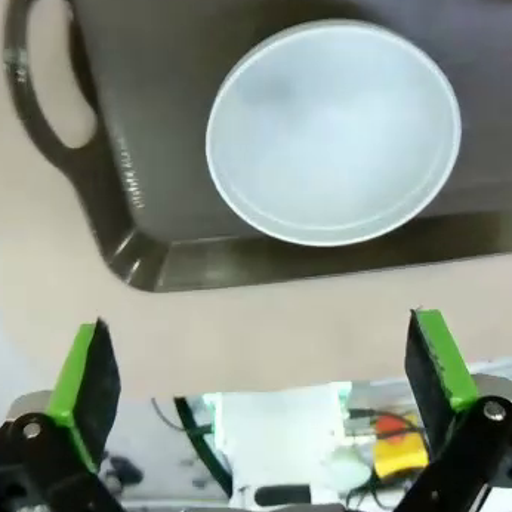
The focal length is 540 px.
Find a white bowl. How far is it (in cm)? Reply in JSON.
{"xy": [335, 129], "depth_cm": 26.6}
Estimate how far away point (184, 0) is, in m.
0.250
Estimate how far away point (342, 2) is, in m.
0.255
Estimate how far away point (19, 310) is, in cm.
36.2
